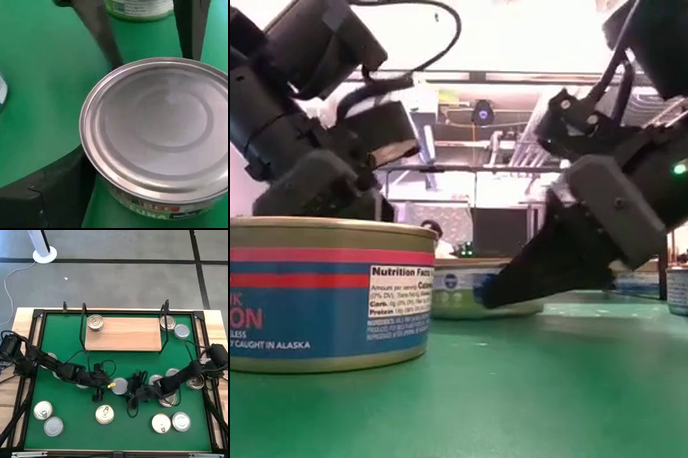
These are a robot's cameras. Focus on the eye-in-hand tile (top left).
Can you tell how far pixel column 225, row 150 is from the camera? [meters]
0.076 m.
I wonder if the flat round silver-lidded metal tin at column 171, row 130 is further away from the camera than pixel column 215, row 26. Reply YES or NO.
NO.
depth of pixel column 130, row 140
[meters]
0.086 m.
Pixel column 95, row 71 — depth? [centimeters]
16.8 cm.
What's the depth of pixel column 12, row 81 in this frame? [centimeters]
17.2 cm.
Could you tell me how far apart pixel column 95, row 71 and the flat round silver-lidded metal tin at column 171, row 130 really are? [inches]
3.9 in.
